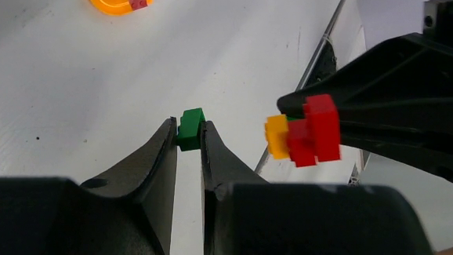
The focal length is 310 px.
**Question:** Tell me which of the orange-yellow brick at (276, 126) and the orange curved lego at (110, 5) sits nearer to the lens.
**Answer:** the orange-yellow brick

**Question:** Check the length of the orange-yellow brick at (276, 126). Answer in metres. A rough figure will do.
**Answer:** 0.02 metres

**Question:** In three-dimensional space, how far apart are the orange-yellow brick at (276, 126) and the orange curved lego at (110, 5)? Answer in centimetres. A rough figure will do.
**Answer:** 18 centimetres

